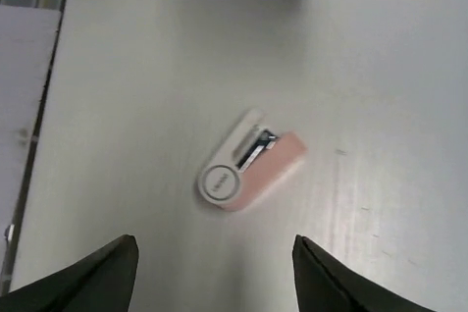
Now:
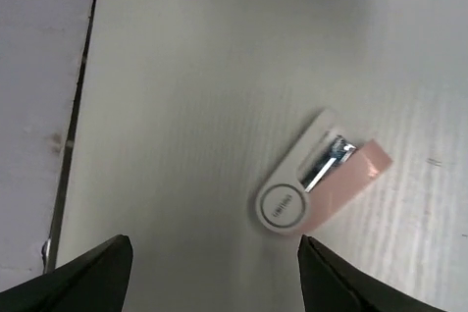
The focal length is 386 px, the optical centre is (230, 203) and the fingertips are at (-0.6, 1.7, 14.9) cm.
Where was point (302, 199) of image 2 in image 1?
[236, 177]
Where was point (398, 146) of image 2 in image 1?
[312, 138]
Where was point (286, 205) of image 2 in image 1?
[224, 182]
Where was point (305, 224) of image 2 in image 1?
[239, 198]
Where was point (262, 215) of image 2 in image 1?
[204, 190]
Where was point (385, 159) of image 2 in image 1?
[301, 147]
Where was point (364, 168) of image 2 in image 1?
[285, 154]
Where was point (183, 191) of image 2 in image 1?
[139, 176]
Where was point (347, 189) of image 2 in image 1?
[272, 171]
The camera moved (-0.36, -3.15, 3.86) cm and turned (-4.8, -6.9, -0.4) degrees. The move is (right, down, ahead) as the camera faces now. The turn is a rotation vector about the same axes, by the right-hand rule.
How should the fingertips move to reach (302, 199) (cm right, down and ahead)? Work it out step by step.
In image 1: (236, 177)
Lens distortion: small
Corrected for the turn = (236, 177) rotated by (4.8, 6.9, 0.4) degrees = (283, 144)
Parallax in y = 144 − 199 = -55 px
Pixels from centre = 144 − 203 = -59 px
Depth = (focal length × move down − pixels from centre × move ahead) / parallax = (386 × (-3.15) − (-59) × 3.86) / (-55) = (-1215.9 − (-227.74)) / (-55) = -988.16 / (-55) = 18.0 cm
Right of the camera = (x − centre x) × depth / focal length = (302 − 230) × 18.0 / 386 = 3.4 cm
Down from the camera = (y − centre y) × depth / focal length = (199 − 203) × 18.0 / 386 = -0.2 cm
Offset = (right, down, depth) − fingertips = (3.4, -0.2, 18.0) − (-0.6, 1.7, 14.9) = (4.0, -1.9, 3.1) cm
Between the fingers? no
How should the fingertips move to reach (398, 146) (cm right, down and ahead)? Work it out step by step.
In image 1: (312, 138)
Lens distortion: small
Corrected for the turn = (312, 138) rotated by (4.8, 6.9, 0.4) degrees = (365, 102)
Parallax in y = 102 − 146 = -44 px
Pixels from centre = 102 − 203 = -101 px
Depth = (focal length × move down − pixels from centre × move ahead) / parallax = (386 × (-3.15) − (-101) × 3.86) / (-44) = (-1215.9 − (-389.86)) / (-44) = -826.04 / (-44) = 18.8 cm
Right of the camera = (x − centre x) × depth / focal length = (398 − 230) × 18.8 / 386 = 8.2 cm
Down from the camera = (y − centre y) × depth / focal length = (146 − 203) × 18.8 / 386 = -2.8 cm
Offset = (right, down, depth) − fingertips = (8.2, -2.8, 18.8) − (-0.6, 1.7, 14.9) = (8.8, -4.5, 3.9) cm
Between the fingers? no
